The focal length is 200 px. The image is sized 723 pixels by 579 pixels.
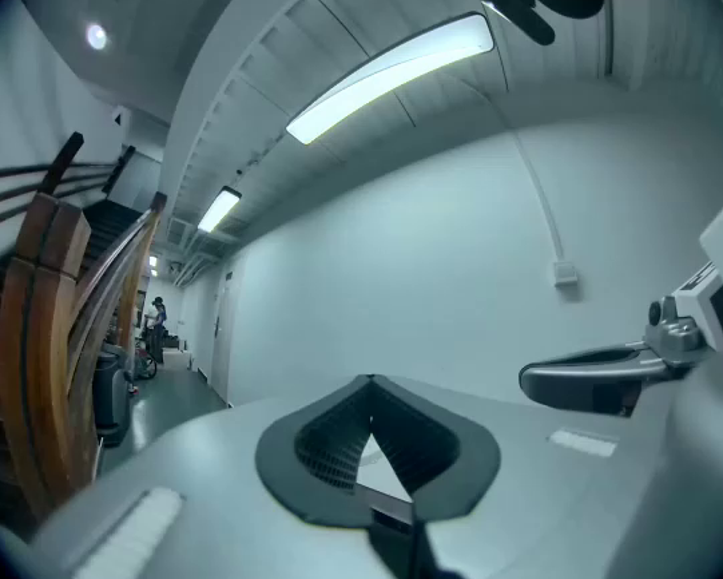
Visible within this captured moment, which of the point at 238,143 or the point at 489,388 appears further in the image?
the point at 238,143

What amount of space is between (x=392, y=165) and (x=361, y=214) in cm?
40.7

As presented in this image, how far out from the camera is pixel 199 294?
4064mm

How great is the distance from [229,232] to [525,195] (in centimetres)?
355.1

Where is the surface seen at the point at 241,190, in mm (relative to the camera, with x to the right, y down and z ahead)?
(-1386, -1111, 1956)

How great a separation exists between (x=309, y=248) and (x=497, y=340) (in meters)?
1.406

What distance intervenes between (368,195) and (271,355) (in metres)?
1.482

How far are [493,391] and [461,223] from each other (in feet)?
2.410

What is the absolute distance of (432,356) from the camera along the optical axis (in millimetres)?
832

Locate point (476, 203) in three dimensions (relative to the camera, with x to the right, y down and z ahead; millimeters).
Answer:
(547, -403, 825)

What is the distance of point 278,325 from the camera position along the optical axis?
161.9 cm

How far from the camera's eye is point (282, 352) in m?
1.515

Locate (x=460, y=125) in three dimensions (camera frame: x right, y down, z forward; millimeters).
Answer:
(610, -1014, 937)

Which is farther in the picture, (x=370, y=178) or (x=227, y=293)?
(x=227, y=293)

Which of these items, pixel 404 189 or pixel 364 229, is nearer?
pixel 404 189

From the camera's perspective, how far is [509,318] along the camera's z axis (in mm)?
668

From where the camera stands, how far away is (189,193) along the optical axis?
6.338 ft

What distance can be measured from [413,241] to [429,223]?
4.82 inches

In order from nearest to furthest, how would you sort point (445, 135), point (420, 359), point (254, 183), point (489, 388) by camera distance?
point (489, 388), point (420, 359), point (445, 135), point (254, 183)

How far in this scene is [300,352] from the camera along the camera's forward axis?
1385 mm

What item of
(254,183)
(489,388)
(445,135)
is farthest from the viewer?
(254,183)

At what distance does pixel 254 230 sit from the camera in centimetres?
250.2

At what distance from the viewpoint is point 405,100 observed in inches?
38.49
